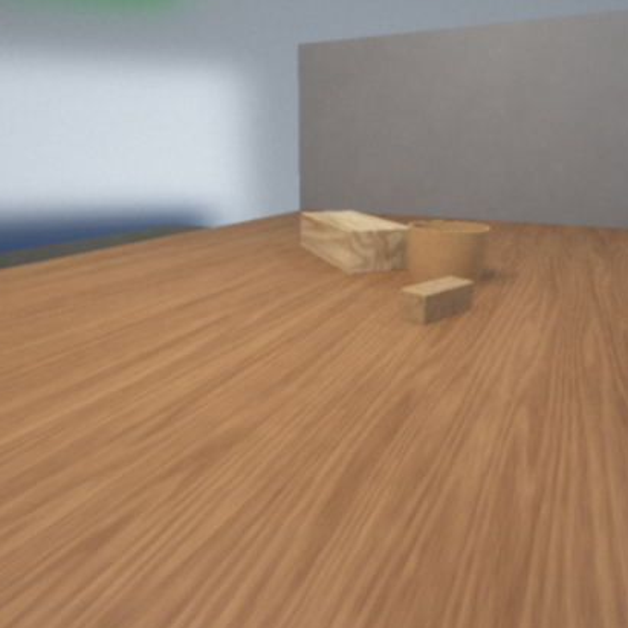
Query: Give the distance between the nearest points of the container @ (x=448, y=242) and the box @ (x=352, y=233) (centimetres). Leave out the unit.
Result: 1.0
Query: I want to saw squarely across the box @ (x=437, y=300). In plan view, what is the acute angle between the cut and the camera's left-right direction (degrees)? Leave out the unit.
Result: 50
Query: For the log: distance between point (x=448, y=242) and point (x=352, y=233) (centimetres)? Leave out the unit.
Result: 9.1
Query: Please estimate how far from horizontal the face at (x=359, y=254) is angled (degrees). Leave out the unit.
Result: 90
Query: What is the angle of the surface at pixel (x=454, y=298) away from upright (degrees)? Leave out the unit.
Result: 0
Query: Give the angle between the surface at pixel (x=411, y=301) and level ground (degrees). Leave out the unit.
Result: 89
